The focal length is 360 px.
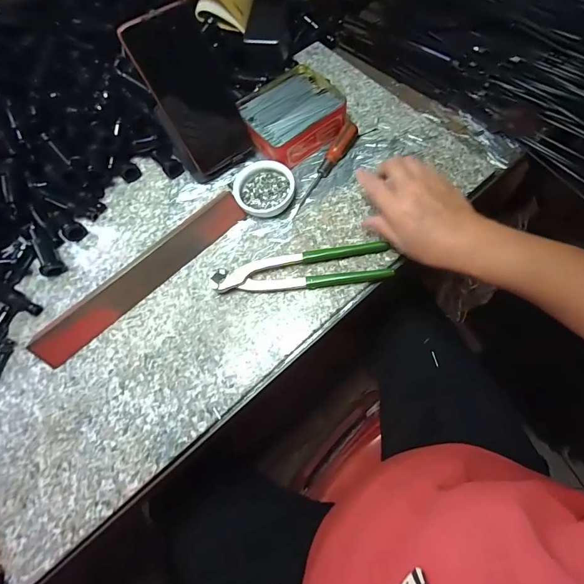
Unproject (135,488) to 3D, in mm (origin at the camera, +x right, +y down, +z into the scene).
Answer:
(-139, 176, 371)

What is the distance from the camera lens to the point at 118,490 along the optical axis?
0.37m

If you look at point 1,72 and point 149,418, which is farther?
point 1,72

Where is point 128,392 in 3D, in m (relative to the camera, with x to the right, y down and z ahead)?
(-0.162, 0.098, 0.401)

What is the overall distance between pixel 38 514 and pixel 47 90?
47.1 cm

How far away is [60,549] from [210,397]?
0.557 feet

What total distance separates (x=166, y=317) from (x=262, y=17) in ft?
1.39

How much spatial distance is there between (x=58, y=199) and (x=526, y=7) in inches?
26.02

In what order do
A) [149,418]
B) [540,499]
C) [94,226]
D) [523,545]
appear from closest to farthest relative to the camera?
1. [523,545]
2. [540,499]
3. [149,418]
4. [94,226]

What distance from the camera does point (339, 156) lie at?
0.44 metres

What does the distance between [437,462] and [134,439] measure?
29.7cm

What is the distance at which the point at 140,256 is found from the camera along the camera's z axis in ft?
1.47

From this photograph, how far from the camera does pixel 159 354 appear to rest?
0.41 metres

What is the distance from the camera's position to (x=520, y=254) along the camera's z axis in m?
0.29

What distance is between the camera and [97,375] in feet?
1.35

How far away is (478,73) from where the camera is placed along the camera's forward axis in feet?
1.50

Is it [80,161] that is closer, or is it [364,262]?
[364,262]

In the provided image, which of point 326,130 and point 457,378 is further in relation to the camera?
point 457,378

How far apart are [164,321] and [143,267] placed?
65 millimetres

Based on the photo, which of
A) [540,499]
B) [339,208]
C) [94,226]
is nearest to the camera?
[540,499]

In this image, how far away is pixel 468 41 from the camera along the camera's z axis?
1.508 feet

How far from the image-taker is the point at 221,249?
0.44 m

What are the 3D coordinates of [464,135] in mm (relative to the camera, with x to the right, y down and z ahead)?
(250, -225, 469)
